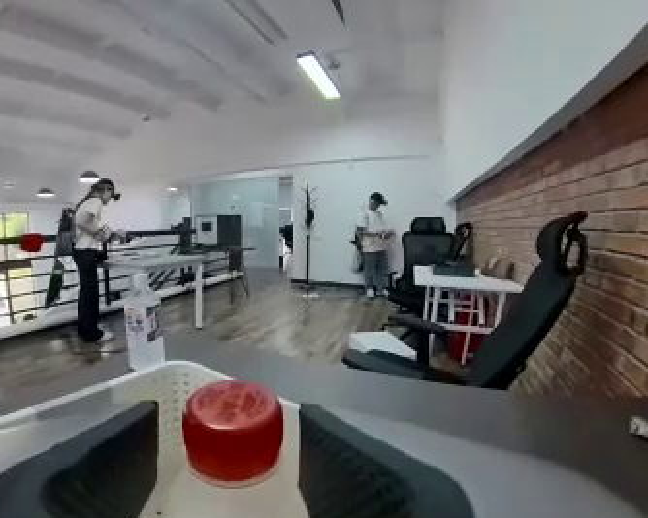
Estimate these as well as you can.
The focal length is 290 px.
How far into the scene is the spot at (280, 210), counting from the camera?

about 549.0cm

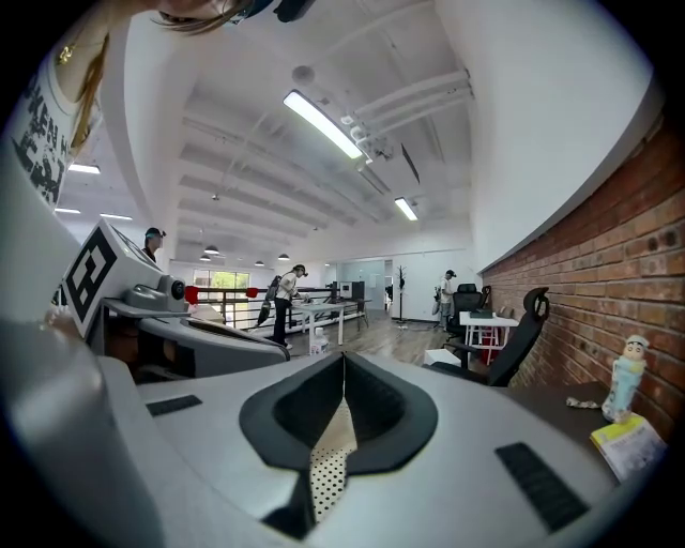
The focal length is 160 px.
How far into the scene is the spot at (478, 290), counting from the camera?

about 358.0cm

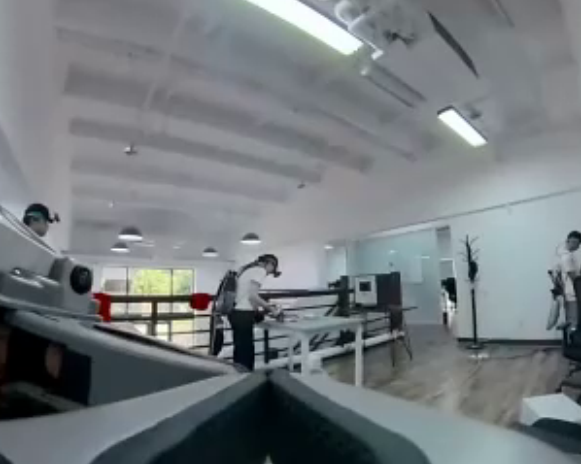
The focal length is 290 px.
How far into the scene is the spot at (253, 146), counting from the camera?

about 520.1cm

